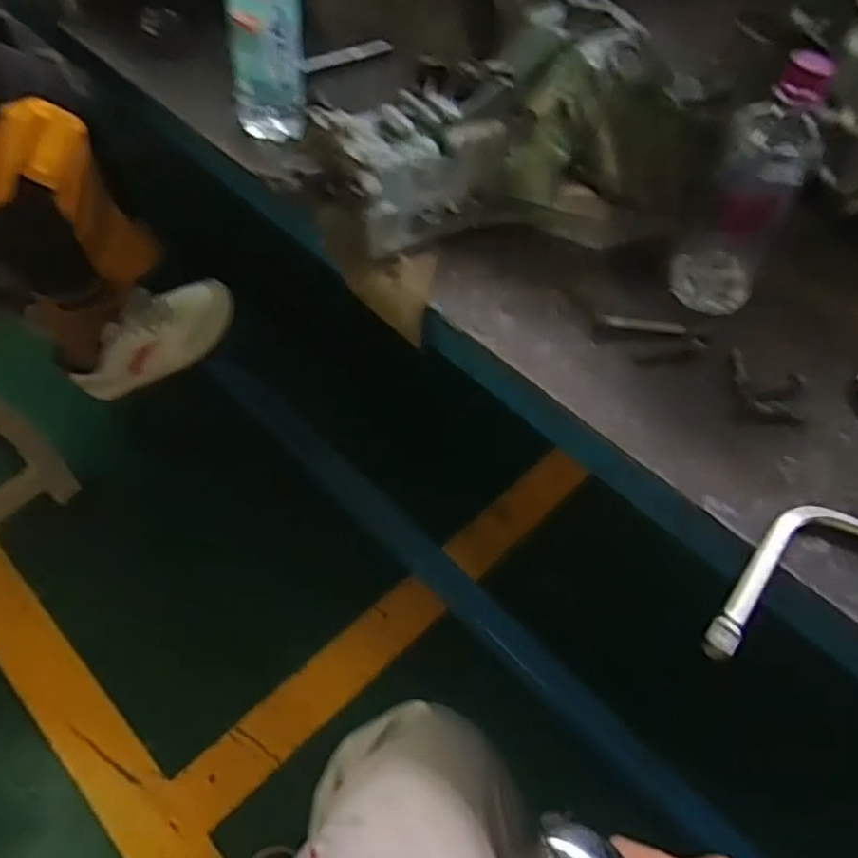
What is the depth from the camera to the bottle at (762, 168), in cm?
57.4
